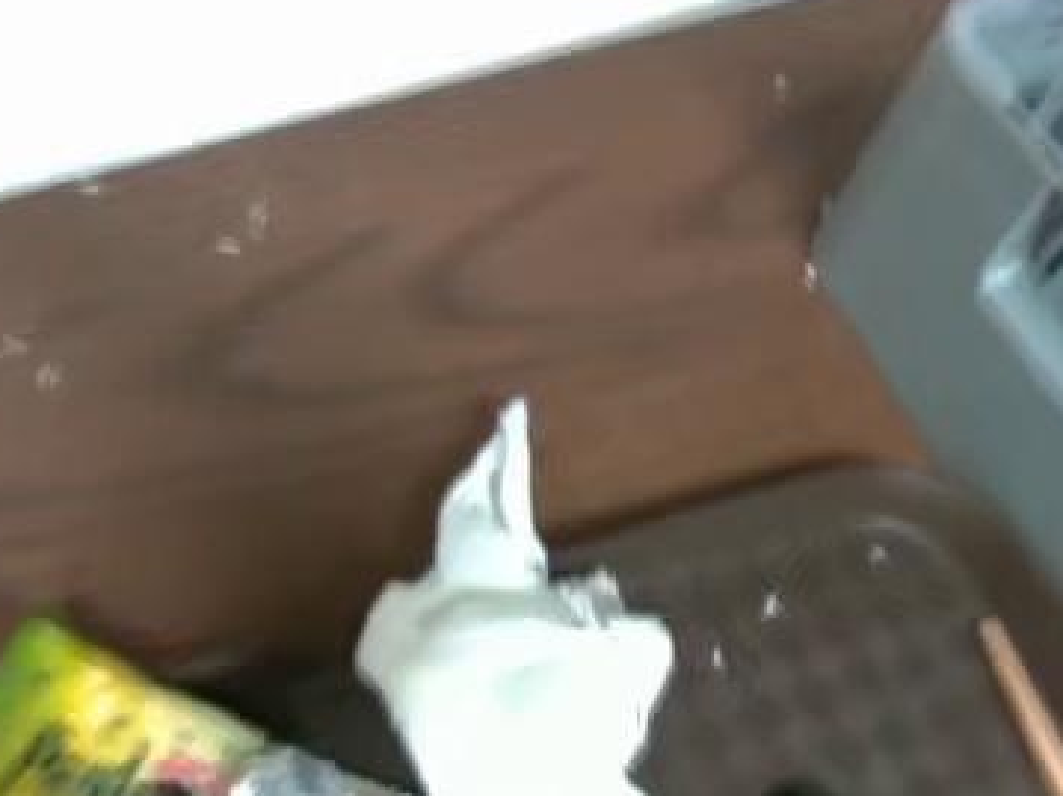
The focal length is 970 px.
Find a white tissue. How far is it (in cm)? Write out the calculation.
Location: (513, 667)
Opposite edges: (397, 727), (627, 612)
Size in pixels = sqrt((627 - 397)**2 + (727 - 612)**2) = 257 px
Physical size ~ 6.7 cm
Depth = focal length * physical size / size in pixels = 970 * 6.7 / 257 = 25.3 cm
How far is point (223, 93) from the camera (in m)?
0.36
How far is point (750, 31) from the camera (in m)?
0.41
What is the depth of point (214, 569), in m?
0.29
